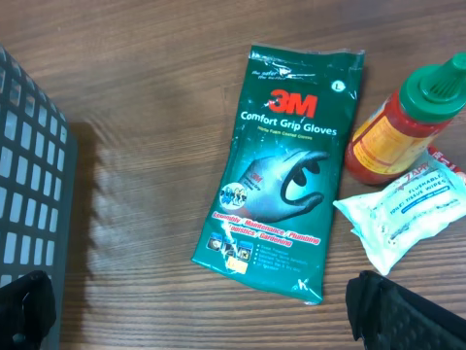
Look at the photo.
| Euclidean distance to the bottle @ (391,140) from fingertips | 235 mm |
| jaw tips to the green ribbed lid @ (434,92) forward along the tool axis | 145 mm |
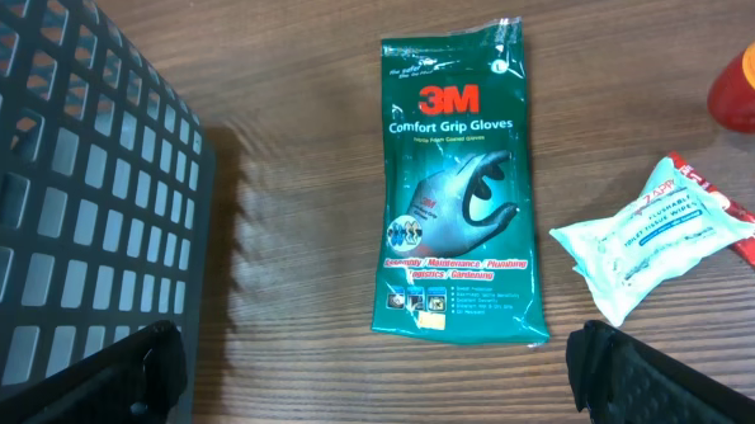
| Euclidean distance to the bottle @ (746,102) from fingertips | 365 mm |
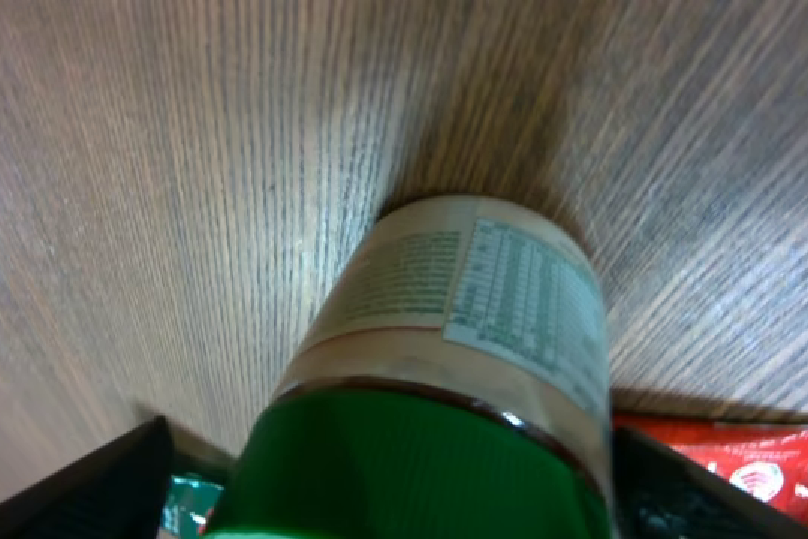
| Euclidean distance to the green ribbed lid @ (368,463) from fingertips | 33 mm |
